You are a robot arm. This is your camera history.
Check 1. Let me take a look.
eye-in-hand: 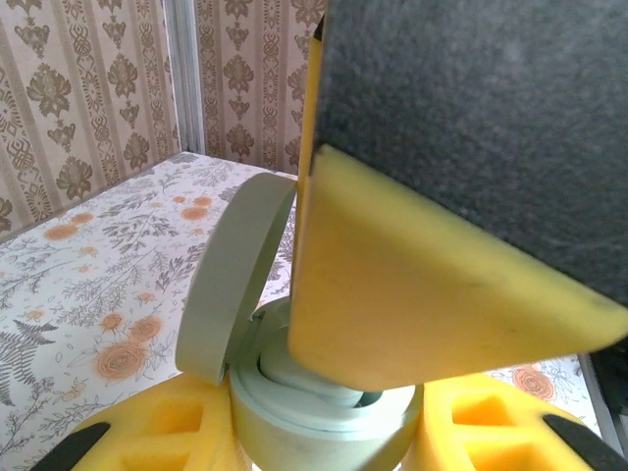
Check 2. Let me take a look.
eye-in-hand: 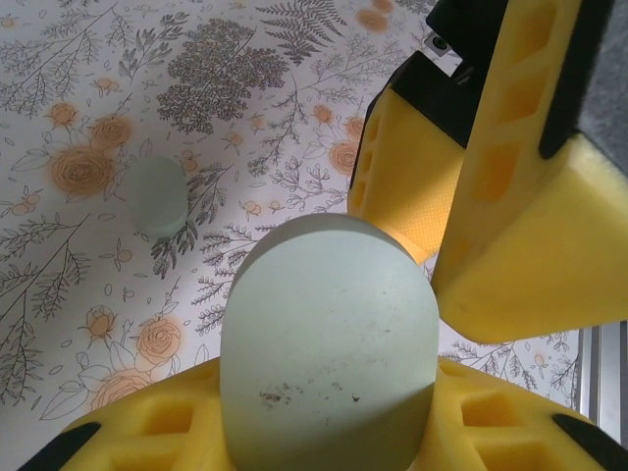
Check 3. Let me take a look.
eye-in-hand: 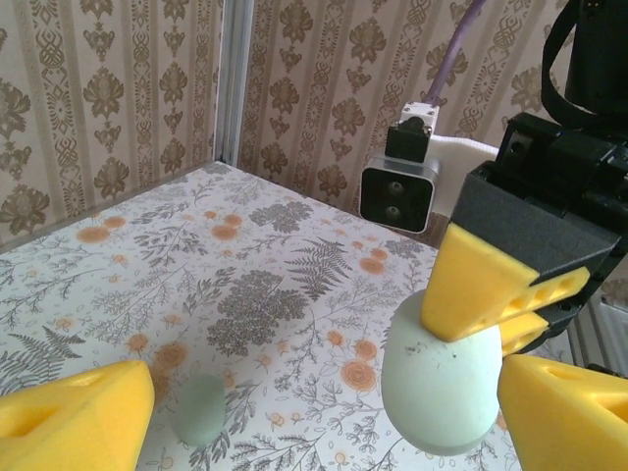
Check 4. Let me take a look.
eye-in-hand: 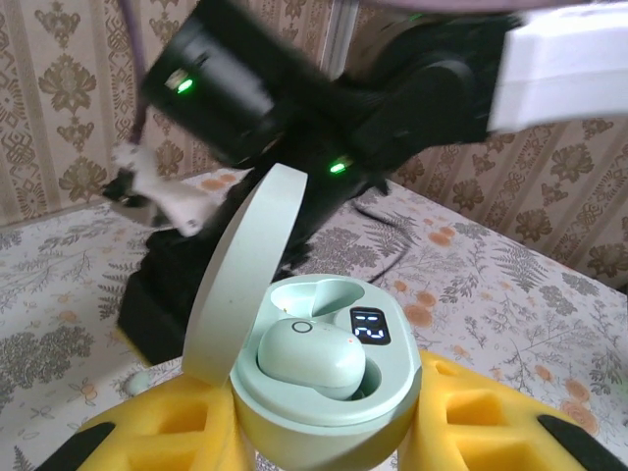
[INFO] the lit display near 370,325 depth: 88mm
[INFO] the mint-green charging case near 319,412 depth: 63mm
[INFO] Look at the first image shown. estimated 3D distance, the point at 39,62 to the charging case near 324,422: 663mm
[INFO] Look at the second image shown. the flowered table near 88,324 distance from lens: 244mm
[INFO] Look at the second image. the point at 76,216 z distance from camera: 271mm
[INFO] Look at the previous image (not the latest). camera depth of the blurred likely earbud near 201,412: 336mm
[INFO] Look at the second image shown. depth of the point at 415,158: 127mm
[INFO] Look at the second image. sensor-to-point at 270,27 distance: 408mm
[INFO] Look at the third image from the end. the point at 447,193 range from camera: 129mm
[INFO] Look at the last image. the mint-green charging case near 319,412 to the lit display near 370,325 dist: 30mm
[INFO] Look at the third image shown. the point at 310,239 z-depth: 636mm
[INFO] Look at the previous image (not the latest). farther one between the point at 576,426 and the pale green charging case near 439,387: The pale green charging case near 439,387
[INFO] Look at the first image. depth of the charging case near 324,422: 61mm
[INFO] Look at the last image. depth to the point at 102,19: 486mm
